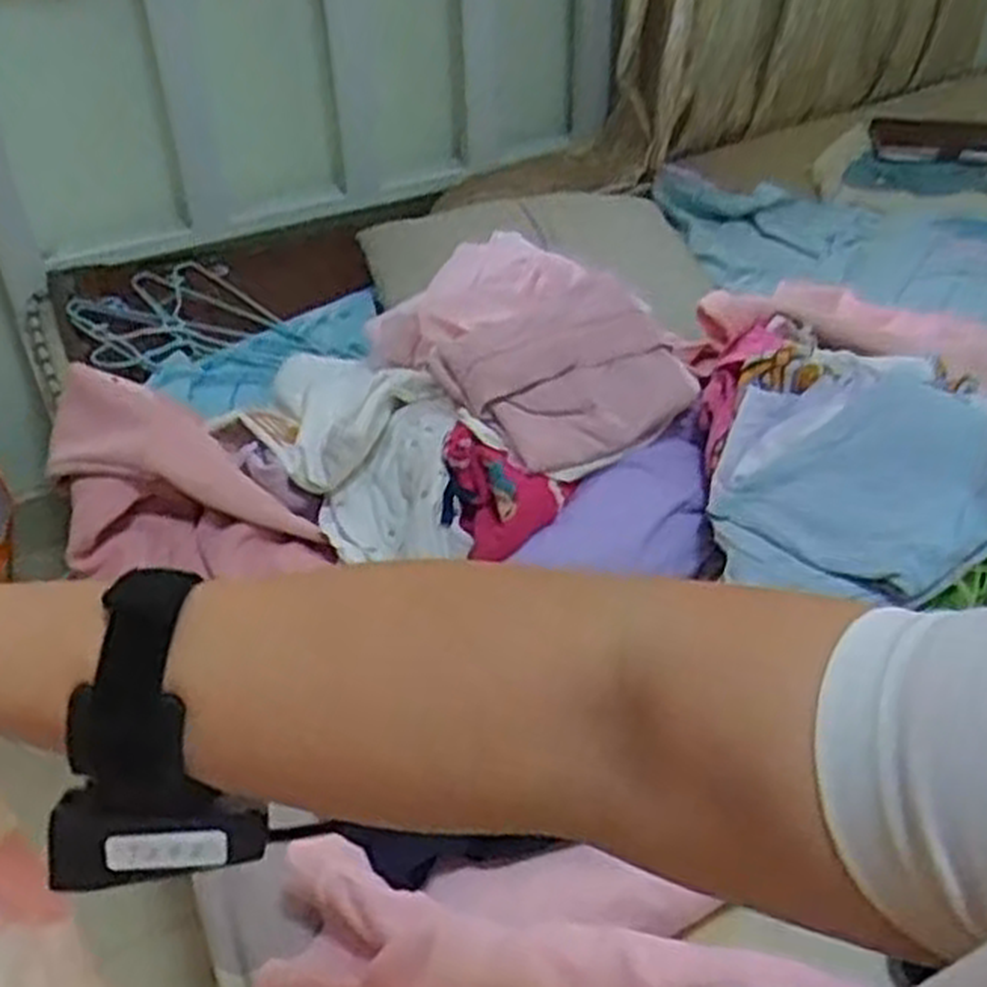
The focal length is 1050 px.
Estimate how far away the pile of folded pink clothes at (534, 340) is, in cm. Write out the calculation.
Opposite edges: (436, 273), (661, 431)
Physical span ≈ 26.3 cm
Span in pixels = √((661 − 436)² + (431 − 273)²) = 275 px
Distance from the camera = focal length × physical span ÷ span in pixels = 1050 × 26.3 ÷ 275 = 100.4 cm
